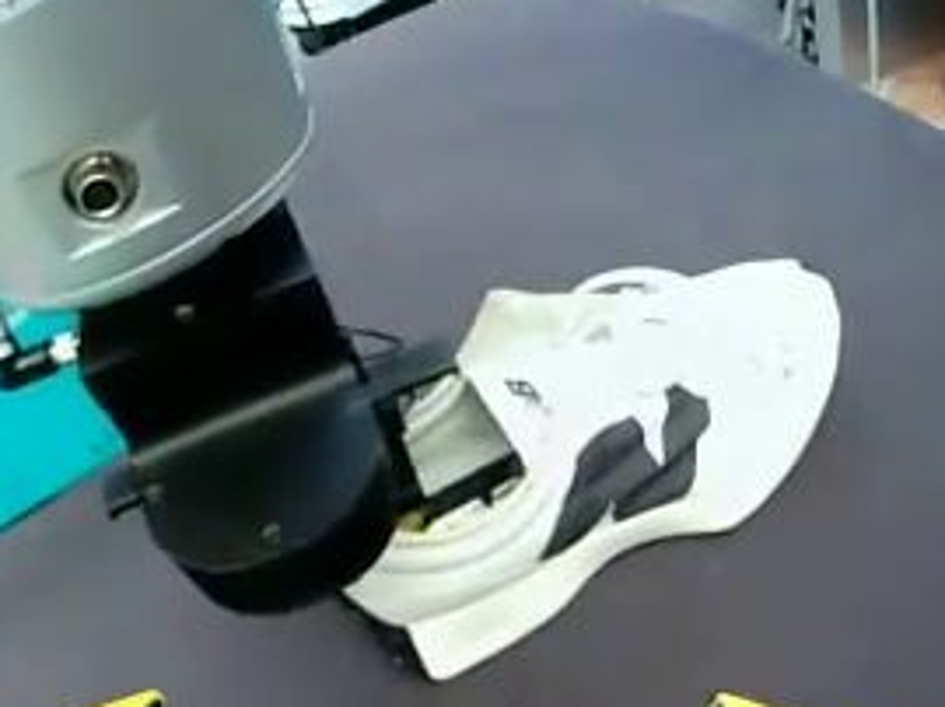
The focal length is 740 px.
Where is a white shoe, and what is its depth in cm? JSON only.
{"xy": [652, 393], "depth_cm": 29.9}
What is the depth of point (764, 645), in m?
0.295
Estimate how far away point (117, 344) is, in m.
0.176
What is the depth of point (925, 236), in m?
0.409
